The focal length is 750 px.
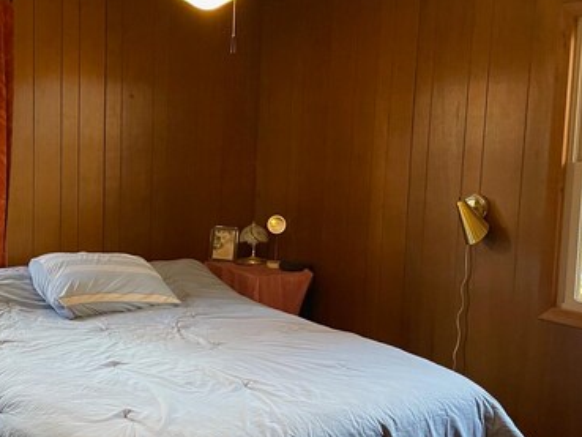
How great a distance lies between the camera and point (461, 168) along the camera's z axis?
370 cm

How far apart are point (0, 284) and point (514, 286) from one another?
2.31 metres

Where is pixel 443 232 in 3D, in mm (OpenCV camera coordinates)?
(739, 70, 3775)

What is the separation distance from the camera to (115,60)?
3979 millimetres

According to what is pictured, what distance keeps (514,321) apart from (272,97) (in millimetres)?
1955

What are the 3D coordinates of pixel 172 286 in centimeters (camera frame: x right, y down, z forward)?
(-59, 34, 373)

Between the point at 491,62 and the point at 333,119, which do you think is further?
the point at 333,119

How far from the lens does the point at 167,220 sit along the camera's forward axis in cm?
430

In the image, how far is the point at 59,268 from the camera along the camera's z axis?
3.33 metres

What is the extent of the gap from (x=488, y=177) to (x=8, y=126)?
2.28 meters

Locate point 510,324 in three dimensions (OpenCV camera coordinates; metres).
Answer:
(0.99, 0.48, 3.54)

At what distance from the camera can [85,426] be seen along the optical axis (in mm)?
2032

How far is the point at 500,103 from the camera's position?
140 inches

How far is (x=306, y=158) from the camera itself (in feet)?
14.4

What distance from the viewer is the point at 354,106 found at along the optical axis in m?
4.13

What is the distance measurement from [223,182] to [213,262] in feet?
1.78

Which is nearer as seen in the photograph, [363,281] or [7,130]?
[7,130]

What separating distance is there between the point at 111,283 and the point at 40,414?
1.26 meters

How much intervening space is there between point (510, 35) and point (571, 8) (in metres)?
0.29

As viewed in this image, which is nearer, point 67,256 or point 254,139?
point 67,256

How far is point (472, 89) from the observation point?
3.65 meters
